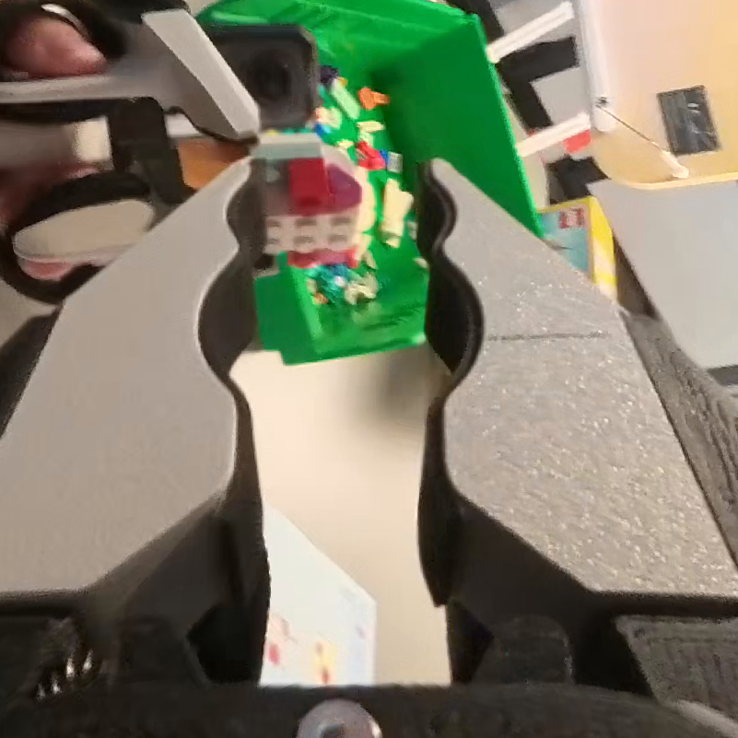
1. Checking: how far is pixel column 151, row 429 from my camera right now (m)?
Around 0.081 m
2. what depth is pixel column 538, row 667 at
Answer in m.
Around 0.063 m
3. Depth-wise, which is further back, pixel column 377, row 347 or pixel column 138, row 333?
Pixel column 377, row 347
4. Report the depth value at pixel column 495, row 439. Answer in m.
Around 0.081 m
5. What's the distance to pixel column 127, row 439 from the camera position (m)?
Around 0.080 m
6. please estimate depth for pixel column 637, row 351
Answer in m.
Around 0.091 m
